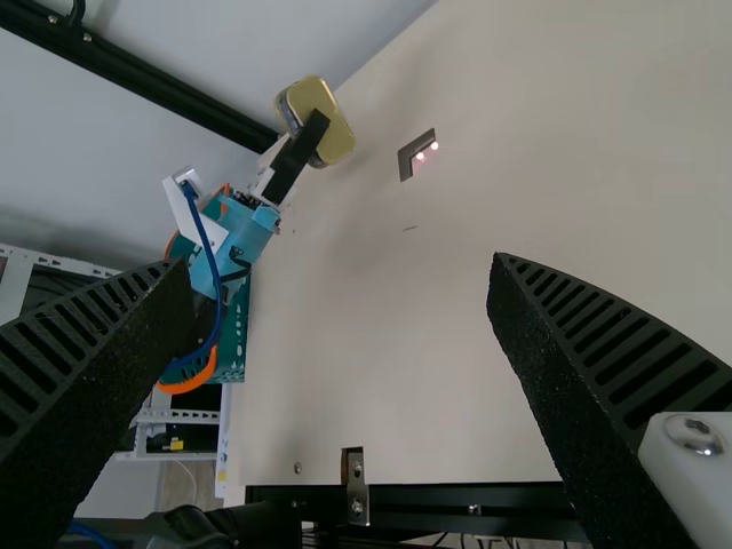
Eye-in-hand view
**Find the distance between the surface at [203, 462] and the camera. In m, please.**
Estimated at 2.210 metres.

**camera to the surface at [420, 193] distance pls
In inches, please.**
Roughly 21.6 inches.

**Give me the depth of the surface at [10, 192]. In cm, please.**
Looks like 105.8 centimetres.

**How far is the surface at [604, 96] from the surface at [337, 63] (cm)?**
Roughly 49.1 centimetres.

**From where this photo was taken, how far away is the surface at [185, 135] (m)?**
The surface at [185, 135] sits about 0.920 metres away.

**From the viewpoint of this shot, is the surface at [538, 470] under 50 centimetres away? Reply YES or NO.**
YES

